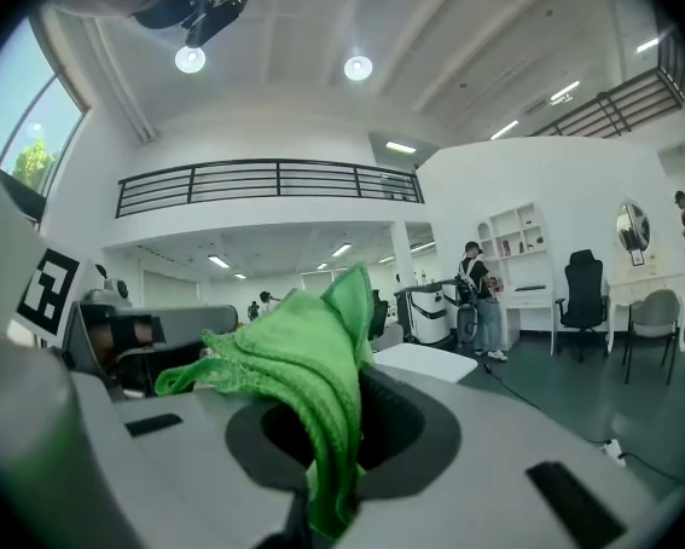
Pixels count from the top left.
Give me the range from the camera to the point at x=225, y=123. Use a full sentence. -> The scene depth at the point at x=225, y=123 is 251 cm.
The point at x=411, y=209: less than 240 cm from camera? -> No.
How far is the point at x=226, y=190 away from the point at x=411, y=209? Use a full sentence. -> The distance from the point at x=226, y=190 to the point at x=411, y=209 is 329 cm.
Which is nearer in depth, the point at x=226, y=190 or the point at x=328, y=169? Use a full sentence. -> Of the point at x=226, y=190 and the point at x=328, y=169, the camera is closer to the point at x=226, y=190.
How far off is the point at x=203, y=128 from whoever took this picture? Use a full sentence. -> The camera's distance to the point at x=203, y=128 comes out to 237 cm.
How far is the point at x=225, y=123 from the point at x=328, y=169? Use a full sentence. -> The actual distance between the point at x=225, y=123 and the point at x=328, y=169 is close to 223 cm.
How far away from the viewer does the point at x=433, y=339 sit? Use a full sentence. -> The point at x=433, y=339 has a depth from the camera of 223 cm.
What's the z-distance of the point at x=222, y=192 from the camera? Use a full sentence. -> The camera sees the point at x=222, y=192 at a depth of 242 cm.
